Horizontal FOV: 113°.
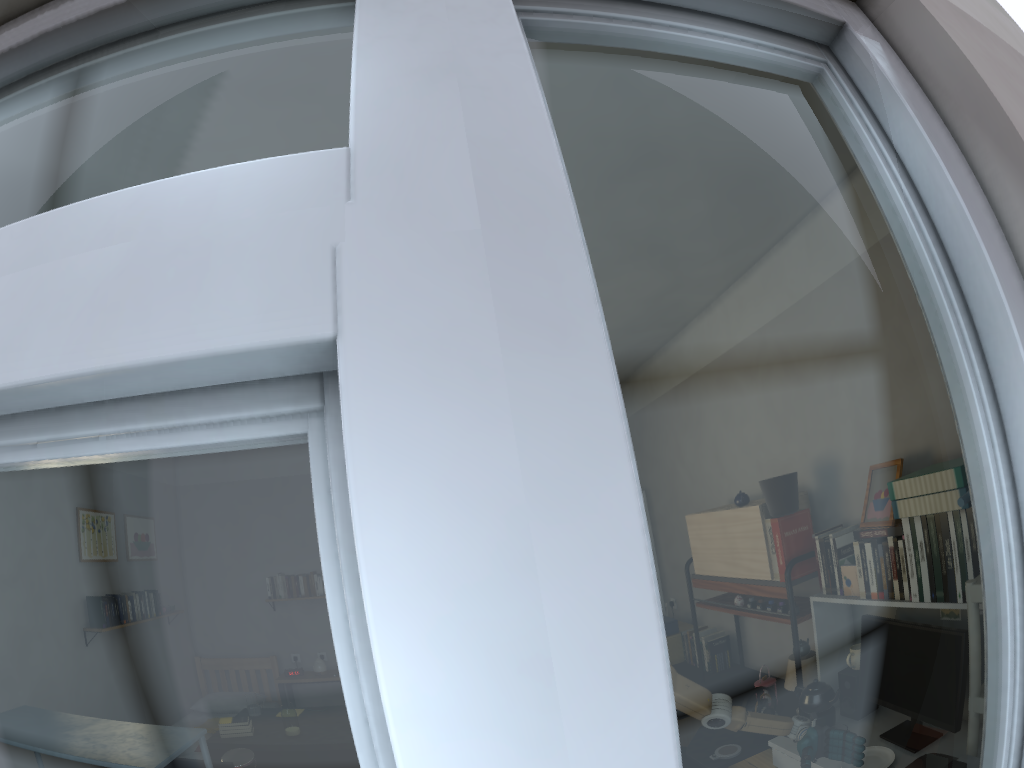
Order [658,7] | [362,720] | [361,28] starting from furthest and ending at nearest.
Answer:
1. [658,7]
2. [361,28]
3. [362,720]

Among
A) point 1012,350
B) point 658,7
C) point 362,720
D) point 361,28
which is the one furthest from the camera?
point 658,7

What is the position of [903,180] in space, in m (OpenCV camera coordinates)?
(0.529, -0.275, 0.524)

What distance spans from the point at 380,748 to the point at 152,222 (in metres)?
0.39

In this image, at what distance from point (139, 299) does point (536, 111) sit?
316mm

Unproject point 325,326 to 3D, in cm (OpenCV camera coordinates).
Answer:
(-10.9, -3.4, 28.9)

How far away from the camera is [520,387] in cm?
29.5

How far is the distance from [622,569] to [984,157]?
0.75 metres

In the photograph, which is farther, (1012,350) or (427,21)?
(1012,350)

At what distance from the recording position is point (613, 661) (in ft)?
0.84

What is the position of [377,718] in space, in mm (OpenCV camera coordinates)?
(-88, 218, 282)

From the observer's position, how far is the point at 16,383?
0.802ft

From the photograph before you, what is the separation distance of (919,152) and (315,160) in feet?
2.38

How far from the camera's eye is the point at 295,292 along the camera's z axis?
292 mm

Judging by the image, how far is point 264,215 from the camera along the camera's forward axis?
30.4 centimetres

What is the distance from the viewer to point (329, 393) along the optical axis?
34.1 centimetres

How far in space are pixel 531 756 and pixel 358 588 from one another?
0.15 m

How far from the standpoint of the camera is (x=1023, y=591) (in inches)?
14.91

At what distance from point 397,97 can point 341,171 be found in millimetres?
83

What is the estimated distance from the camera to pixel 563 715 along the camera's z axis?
0.802 ft

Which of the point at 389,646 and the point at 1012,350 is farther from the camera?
the point at 1012,350

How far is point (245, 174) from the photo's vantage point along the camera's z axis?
1.022ft

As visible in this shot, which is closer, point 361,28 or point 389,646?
point 389,646
